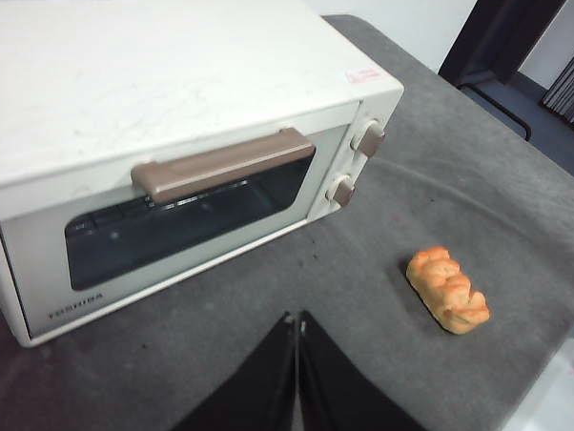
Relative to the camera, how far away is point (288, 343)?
0.099m

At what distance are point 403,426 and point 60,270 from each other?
0.289m

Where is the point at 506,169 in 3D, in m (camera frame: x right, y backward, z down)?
(0.405, -0.794, -0.085)

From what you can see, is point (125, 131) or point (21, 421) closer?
point (125, 131)

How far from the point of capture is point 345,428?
2.67 inches

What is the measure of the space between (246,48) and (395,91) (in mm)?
144

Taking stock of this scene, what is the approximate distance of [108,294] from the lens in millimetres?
359

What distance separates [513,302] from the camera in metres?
0.562

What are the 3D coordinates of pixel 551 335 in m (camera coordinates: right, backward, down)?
(0.335, -0.542, 0.152)

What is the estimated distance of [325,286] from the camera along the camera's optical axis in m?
0.491

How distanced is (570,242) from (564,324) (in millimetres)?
191

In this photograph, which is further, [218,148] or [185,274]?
[185,274]

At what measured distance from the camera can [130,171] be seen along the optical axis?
0.884ft

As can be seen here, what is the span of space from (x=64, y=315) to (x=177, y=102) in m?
0.188

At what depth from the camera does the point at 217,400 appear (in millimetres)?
77

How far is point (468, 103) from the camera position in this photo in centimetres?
94.1

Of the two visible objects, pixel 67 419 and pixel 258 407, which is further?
pixel 67 419

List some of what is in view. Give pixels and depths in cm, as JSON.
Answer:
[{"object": "bread", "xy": [448, 288], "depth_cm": 48.4}]
